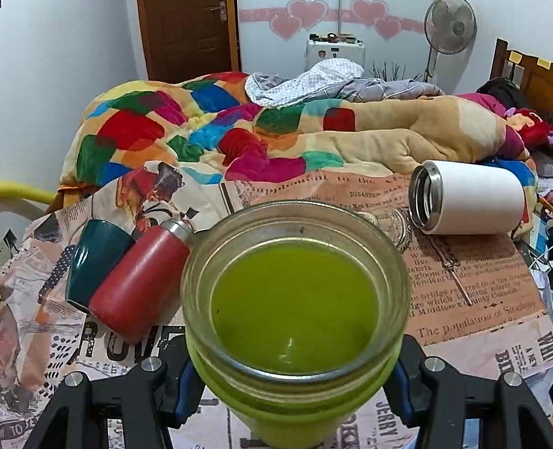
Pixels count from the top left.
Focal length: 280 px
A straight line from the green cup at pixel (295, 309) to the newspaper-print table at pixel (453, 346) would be 21.2 centimetres long.
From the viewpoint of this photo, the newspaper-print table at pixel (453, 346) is 20.3 centimetres away.
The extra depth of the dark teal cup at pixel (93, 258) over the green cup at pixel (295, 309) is 14.8 centimetres.
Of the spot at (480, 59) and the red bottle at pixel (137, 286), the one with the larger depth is the spot at (480, 59).
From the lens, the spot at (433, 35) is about 121.6 centimetres away.
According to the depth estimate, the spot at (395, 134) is 58.1 centimetres from the camera.
